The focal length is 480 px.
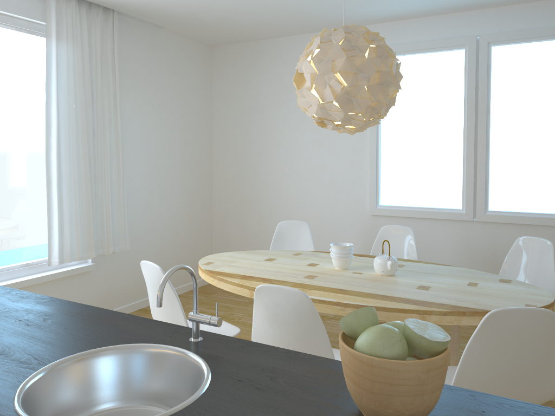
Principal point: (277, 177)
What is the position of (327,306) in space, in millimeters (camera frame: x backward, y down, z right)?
(-2401, 644, 251)

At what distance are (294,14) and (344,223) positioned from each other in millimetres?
2037

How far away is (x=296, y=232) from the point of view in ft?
13.5

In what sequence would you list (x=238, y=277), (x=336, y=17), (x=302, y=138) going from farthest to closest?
(x=302, y=138) > (x=336, y=17) > (x=238, y=277)

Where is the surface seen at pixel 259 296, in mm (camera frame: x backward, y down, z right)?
(-2079, 513, -79)

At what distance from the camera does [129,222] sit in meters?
4.43

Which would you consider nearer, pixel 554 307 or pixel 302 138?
pixel 554 307

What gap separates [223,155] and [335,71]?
9.86 feet

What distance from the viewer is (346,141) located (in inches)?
185

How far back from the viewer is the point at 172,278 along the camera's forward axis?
4.96m

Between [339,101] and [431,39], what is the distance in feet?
7.00

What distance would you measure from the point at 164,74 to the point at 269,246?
2.10m

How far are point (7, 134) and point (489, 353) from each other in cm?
340

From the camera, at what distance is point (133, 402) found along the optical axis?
1.21m

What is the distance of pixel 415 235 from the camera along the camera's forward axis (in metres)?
4.41

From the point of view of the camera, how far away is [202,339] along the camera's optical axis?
1.28 meters

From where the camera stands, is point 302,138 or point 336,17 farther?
point 302,138

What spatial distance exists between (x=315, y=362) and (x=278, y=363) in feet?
0.28

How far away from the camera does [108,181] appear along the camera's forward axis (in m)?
4.09

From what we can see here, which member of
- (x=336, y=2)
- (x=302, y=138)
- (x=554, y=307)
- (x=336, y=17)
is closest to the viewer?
(x=554, y=307)

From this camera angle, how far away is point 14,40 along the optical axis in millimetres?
3537

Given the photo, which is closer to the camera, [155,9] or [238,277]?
[238,277]

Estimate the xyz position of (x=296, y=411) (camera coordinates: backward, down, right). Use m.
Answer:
(-0.92, 0.45, 0.04)
